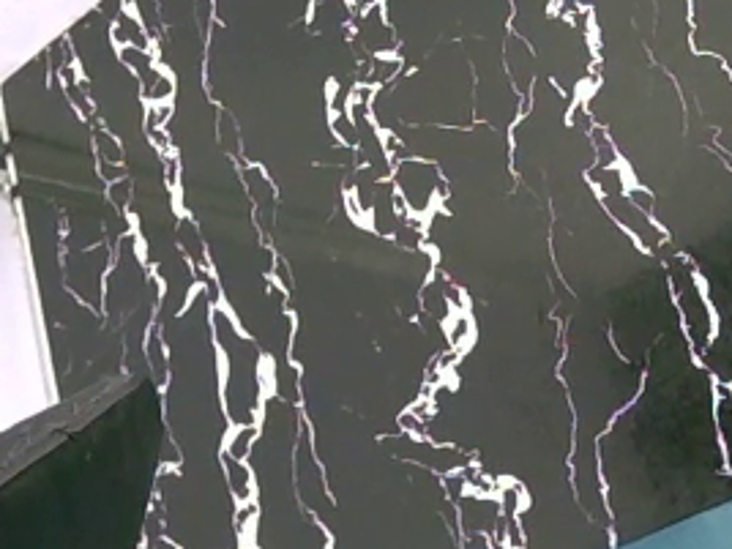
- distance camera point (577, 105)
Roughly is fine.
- roughly 42cm
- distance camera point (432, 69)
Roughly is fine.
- roughly 46cm
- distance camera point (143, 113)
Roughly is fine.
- roughly 57cm
